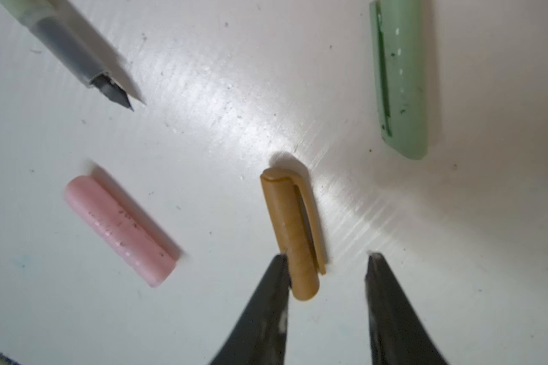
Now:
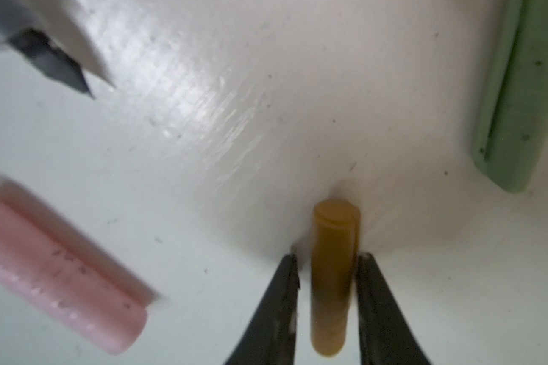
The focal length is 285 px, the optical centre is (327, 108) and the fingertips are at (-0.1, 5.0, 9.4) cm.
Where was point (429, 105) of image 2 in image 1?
[339, 97]
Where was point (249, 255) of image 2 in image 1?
[237, 220]
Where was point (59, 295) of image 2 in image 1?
[120, 237]
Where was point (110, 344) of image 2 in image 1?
[149, 278]
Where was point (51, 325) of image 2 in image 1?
[121, 271]
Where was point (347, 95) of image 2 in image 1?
[280, 95]
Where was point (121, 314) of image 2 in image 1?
[157, 259]
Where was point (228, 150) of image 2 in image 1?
[212, 140]
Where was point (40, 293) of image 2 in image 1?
[110, 235]
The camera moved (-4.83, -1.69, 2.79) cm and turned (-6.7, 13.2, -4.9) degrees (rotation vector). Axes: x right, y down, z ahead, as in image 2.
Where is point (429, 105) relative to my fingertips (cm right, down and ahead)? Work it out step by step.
Match in image 1: (339, 97)
Lens distortion: small
Corrected for the turn = (339, 97) rotated by (6.7, -13.2, 4.9) degrees = (275, 61)
Shift in x = 275 - 429 = -154 px
Pixels from centre = 275 - 327 = -52 px
Depth = (focal length * move right - pixels from centre * move ahead) / shift = (285 * (-4.83) - (-52) * 2.79) / (-154) = (-1376.55 - (-145.08)) / (-154) = -1231.47 / (-154) = 8.0 cm
Right of the camera = (x - centre x) * depth / focal length = (429 - 327) * 8.0 / 285 = 2.9 cm
Down from the camera = (y - centre y) * depth / focal length = (105 - 108) * 8.0 / 285 = -0.1 cm
Offset = (right, down, depth) - fingertips = (2.9, -0.1, 8.0) - (-0.1, 5.0, 9.4) = (3.0, -5.1, -1.4) cm
Would closing now pinch that exact spot? no
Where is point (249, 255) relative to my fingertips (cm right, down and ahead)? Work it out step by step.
Match in image 1: (237, 220)
Lens distortion: small
Corrected for the turn = (237, 220) rotated by (6.7, -13.2, 4.9) degrees = (154, 182)
Shift in x = 154 - 249 = -95 px
Pixels from centre = 154 - 327 = -173 px
Depth = (focal length * move right - pixels from centre * move ahead) / shift = (285 * (-4.83) - (-173) * 2.79) / (-95) = (-1376.55 - (-482.67)) / (-95) = -893.88 / (-95) = 9.4 cm
Right of the camera ~ -2.6 cm
Down from the camera ~ 4.5 cm
Offset = (right, down, depth) - fingertips = (-2.6, 4.5, 9.4) - (-0.1, 5.0, 9.4) = (-2.5, -0.5, 0.0) cm
Would closing now pinch that exact spot? maybe
